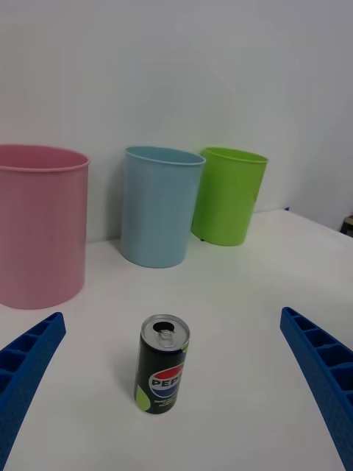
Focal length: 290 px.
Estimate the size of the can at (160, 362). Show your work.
Real span: about 11.1 cm
Endpoints: (152, 414), (168, 315)
Span in pixels = sqrt((168 - 152)^2 + (414 - 315)^2) = 100 px
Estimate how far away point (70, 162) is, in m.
0.496
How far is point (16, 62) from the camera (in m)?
0.452
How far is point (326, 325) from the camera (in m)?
0.504
